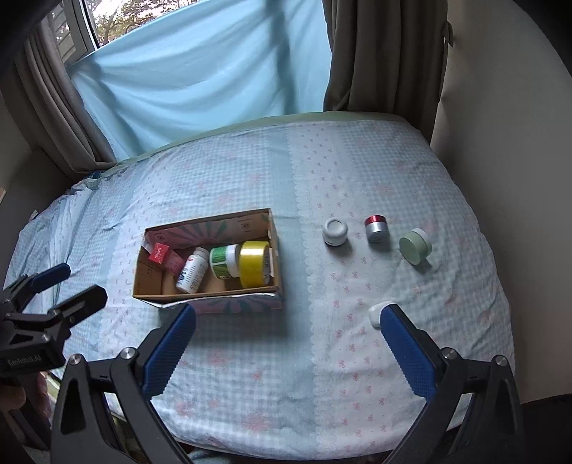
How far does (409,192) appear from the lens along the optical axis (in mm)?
516

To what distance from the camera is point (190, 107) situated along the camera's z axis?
2.811 feet

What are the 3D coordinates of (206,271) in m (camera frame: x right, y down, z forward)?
(-0.187, 0.064, 0.484)

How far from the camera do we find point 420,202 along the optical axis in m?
0.496

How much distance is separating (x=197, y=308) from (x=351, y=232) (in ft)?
1.225

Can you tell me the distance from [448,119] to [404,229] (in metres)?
0.622

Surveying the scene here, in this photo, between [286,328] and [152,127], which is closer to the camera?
[286,328]

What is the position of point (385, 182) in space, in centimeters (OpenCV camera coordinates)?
(27.2, -17.0, 54.3)

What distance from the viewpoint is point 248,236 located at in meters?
0.495

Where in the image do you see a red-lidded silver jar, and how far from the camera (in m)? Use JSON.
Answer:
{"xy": [376, 228], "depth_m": 0.435}

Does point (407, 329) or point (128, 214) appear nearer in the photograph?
point (407, 329)

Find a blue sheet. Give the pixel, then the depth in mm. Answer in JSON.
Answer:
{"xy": [200, 71], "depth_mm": 705}

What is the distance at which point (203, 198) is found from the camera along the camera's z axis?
59.9 cm

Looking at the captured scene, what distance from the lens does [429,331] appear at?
1.133 feet

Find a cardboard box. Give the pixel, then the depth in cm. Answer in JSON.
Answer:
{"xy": [149, 282], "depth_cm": 43.4}

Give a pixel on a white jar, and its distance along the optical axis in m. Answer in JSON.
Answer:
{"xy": [335, 232], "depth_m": 0.447}

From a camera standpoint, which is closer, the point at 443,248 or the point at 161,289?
the point at 443,248

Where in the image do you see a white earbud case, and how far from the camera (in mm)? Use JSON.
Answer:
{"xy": [375, 314], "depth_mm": 387}

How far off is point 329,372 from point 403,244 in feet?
0.998

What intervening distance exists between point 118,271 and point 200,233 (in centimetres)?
33.2

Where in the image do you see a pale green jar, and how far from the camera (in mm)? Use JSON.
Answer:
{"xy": [414, 246], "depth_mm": 391}

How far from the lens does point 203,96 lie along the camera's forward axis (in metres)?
0.821

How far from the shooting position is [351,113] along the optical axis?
732 mm
